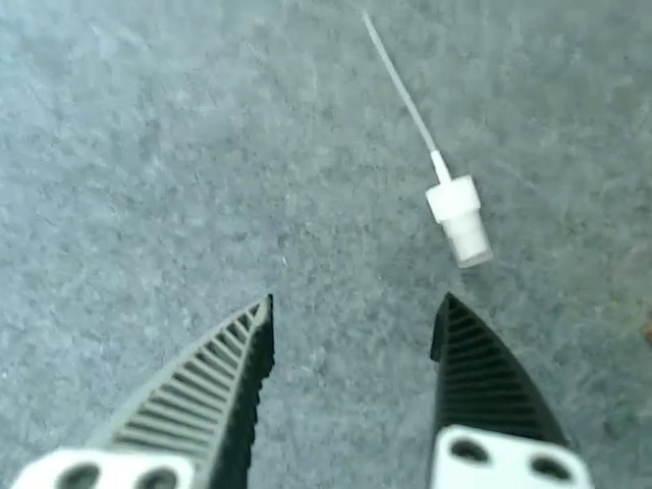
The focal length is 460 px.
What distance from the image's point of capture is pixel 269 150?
0.251 metres

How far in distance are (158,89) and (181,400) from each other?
21.9 centimetres

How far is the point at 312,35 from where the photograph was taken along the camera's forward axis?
263mm

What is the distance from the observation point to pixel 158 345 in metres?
0.235

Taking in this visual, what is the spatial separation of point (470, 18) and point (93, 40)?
0.716 feet

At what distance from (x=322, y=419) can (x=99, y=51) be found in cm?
24.1

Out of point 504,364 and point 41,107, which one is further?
point 41,107

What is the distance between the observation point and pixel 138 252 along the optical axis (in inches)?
9.62

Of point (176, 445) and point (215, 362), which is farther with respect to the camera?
point (215, 362)

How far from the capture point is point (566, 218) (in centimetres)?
23.5

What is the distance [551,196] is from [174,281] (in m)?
0.200

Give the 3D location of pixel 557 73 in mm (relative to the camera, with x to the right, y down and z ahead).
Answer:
(127, -93, 250)

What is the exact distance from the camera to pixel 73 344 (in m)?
0.238

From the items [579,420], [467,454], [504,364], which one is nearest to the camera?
[467,454]

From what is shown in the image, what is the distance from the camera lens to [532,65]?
25.2cm

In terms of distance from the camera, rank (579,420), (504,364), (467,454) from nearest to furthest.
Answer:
(467,454) < (504,364) < (579,420)

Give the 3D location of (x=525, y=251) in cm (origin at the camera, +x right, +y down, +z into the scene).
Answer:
(10.2, 0.3, 23.3)

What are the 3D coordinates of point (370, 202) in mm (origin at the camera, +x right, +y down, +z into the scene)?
(25, -23, 242)

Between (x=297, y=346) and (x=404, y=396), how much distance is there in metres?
0.058

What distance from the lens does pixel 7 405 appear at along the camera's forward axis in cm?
23.4

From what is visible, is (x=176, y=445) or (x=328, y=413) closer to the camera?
(x=176, y=445)

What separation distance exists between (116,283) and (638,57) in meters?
0.306

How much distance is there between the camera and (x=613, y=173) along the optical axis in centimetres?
23.8
